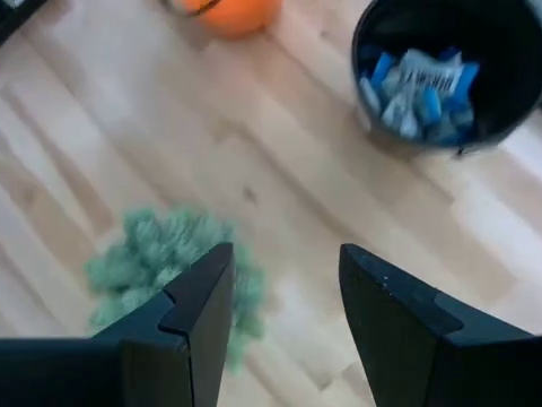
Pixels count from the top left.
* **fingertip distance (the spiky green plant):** 199 mm.
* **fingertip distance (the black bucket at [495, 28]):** 311 mm.
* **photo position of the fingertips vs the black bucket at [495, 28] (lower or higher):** Lower.
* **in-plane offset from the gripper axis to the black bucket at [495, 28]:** Right: 183 mm; up: 84 mm.
